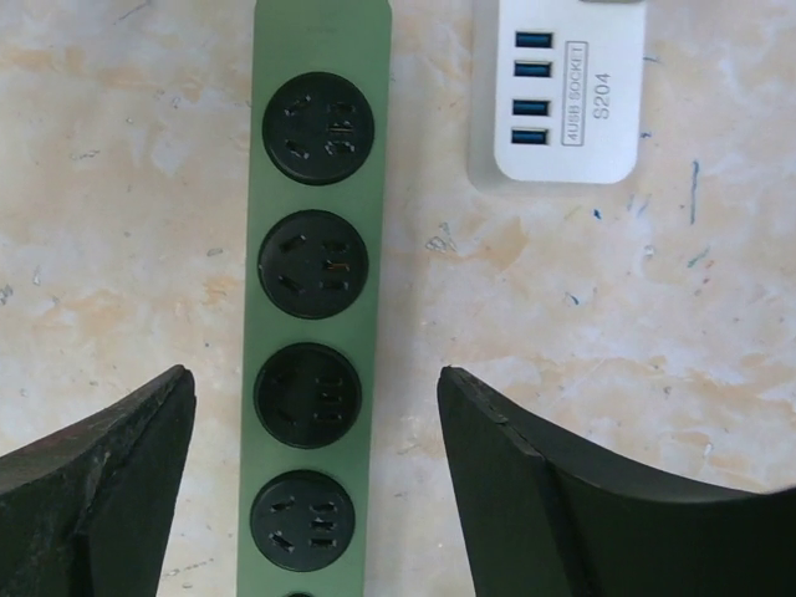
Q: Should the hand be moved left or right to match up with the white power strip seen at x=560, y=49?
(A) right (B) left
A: A
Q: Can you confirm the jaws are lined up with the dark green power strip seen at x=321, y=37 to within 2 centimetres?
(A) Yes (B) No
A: B
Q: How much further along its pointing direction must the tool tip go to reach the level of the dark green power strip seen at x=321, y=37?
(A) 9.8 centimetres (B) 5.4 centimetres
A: A
